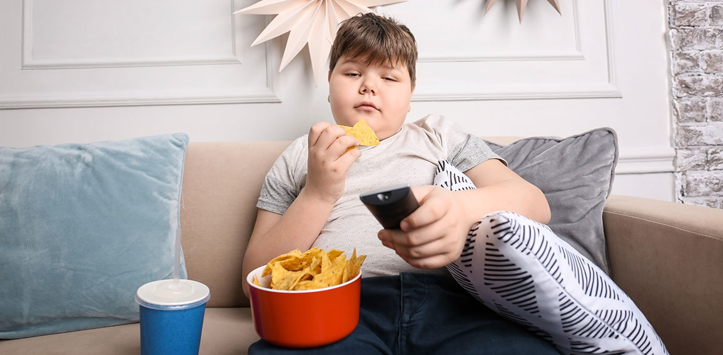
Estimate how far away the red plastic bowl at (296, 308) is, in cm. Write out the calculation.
Edge pixels: (250, 307), (359, 307)
Actual span ~ 15.4 cm
Apparent span = 359 - 250 = 109 px
Focal length ~ 420 px
Depth = focal length * actual span / apparent span = 420 * 15.4 / 109 = 59.3 cm
